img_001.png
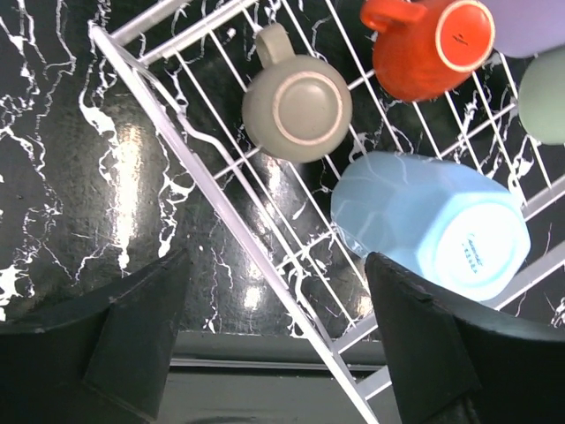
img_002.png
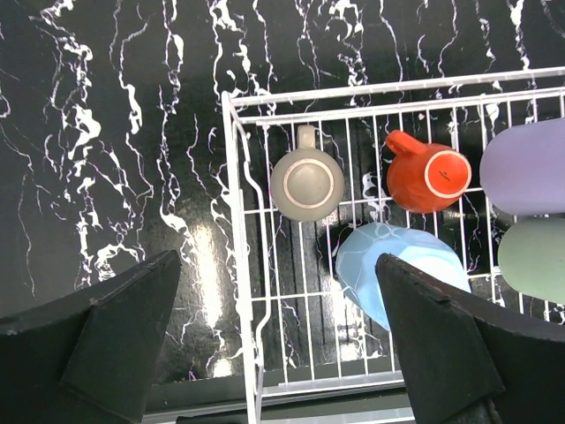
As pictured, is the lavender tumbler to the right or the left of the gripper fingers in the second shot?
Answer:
right
